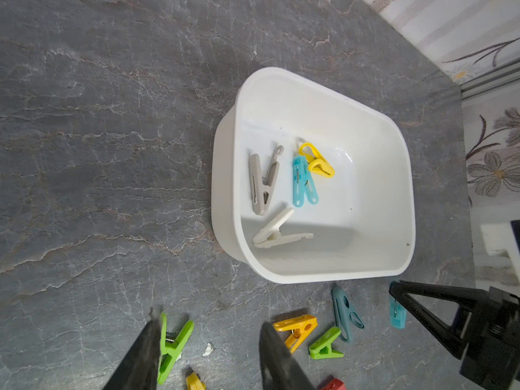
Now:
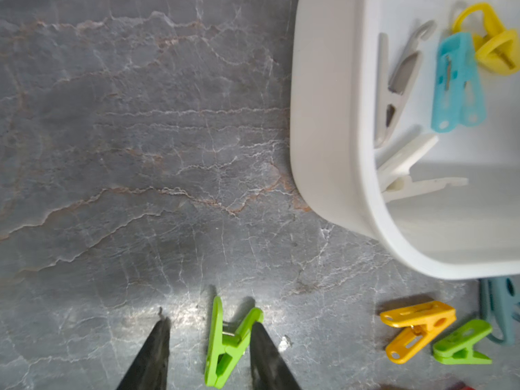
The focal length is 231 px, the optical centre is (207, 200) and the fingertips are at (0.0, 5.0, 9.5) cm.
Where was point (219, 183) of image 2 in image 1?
[167, 233]
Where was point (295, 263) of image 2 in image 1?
[216, 288]
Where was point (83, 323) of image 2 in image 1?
[60, 336]
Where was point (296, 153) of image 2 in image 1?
[214, 216]
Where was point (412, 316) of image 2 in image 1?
[291, 323]
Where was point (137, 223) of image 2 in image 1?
[110, 259]
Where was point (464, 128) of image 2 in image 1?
[310, 204]
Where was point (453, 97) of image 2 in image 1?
[301, 188]
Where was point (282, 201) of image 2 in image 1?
[207, 246]
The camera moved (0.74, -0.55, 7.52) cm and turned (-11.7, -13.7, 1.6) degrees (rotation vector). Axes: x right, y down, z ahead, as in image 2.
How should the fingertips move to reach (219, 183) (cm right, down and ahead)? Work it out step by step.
In image 1: (167, 233)
Lens distortion: small
Corrected for the turn = (167, 233) rotated by (11.7, 13.7, -1.6) degrees = (223, 186)
Shift in x = 223 - 219 = 4 px, too small to triangulate
Depth ≈ 13.0 cm
Right of the camera = (x - centre x) * depth / focal length = (219 - 207) * 13.0 / 231 = 0.7 cm
Down from the camera = (y - centre y) * depth / focal length = (183 - 200) * 13.0 / 231 = -1.0 cm
From the fingertips = (right, down, depth) - fingertips = (0.7, -1.0, 13.0) - (0.0, 5.0, 9.5) = (0.7, -6.0, 3.5) cm
Is that point where the fingertips would close? no
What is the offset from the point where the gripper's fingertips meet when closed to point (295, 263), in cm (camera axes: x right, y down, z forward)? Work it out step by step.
In image 1: (216, 288)
Lens distortion: small, but non-square pixels can throw off triangulation
Depth ≈ 14.4 cm
Right of the camera ≈ 5.5 cm
Down from the camera ≈ 3.6 cm
From the fingertips = (right, down, depth) - fingertips = (5.5, 3.6, 14.4) - (0.0, 5.0, 9.5) = (5.5, -1.4, 4.9) cm
Is that point where the fingertips would close? no
